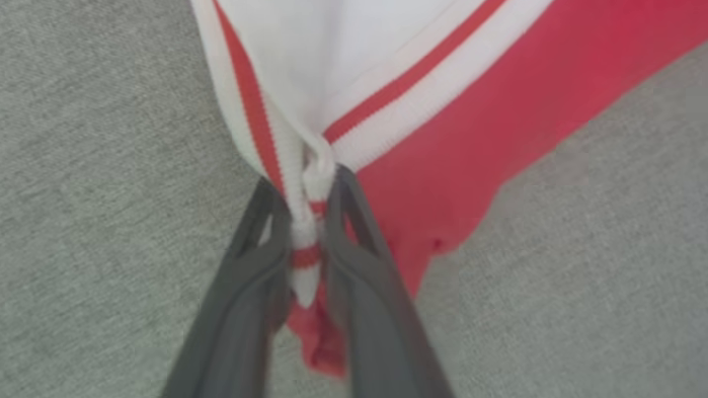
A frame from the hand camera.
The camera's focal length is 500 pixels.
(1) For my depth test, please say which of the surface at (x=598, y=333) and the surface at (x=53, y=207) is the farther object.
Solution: surface at (x=598, y=333)
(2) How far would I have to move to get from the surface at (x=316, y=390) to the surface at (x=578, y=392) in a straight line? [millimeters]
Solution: 89
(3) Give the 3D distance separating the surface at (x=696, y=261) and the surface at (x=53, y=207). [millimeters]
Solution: 205
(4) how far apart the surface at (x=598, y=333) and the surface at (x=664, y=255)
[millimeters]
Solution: 34
